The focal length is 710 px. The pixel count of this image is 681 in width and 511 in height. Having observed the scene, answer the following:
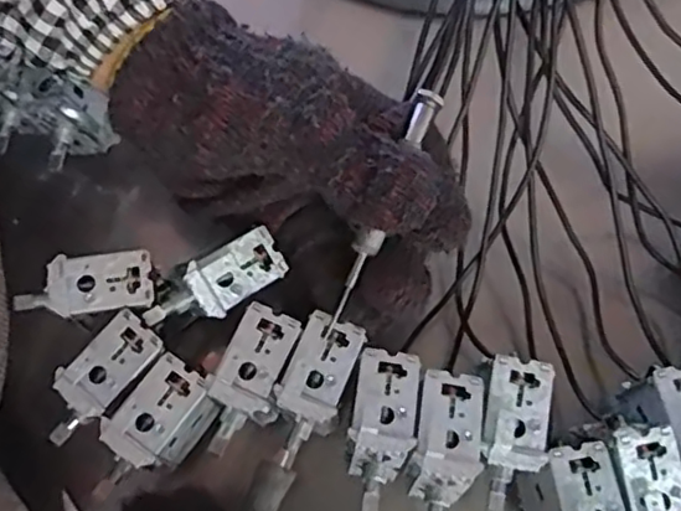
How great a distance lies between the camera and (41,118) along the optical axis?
0.972 ft

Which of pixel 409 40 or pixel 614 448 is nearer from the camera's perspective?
pixel 614 448

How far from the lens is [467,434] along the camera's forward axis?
9.76 inches

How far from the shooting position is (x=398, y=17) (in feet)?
1.241

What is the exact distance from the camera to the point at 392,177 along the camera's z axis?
9.29 inches

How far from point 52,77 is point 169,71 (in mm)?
76

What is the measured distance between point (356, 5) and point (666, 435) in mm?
263

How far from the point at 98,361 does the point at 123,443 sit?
3.2 cm

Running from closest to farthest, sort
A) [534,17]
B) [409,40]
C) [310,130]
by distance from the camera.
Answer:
[310,130] < [534,17] < [409,40]

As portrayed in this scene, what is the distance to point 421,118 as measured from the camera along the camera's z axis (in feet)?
0.878

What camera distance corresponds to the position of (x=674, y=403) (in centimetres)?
25.6

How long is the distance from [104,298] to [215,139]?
0.075 metres

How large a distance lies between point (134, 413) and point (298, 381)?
0.196 ft

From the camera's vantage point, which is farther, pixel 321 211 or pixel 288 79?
pixel 321 211

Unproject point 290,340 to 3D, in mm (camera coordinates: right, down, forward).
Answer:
(-18, 32, 262)

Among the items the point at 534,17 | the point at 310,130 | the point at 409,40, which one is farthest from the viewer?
the point at 409,40

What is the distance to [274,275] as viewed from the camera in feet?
0.914

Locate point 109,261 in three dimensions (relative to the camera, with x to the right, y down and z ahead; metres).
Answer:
(-0.089, 0.002, 0.271)

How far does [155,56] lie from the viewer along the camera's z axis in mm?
255

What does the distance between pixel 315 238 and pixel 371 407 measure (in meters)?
0.070

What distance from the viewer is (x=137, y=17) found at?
260 mm

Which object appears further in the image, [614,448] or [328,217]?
[328,217]

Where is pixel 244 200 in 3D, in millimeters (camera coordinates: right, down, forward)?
(-37, -21, 272)
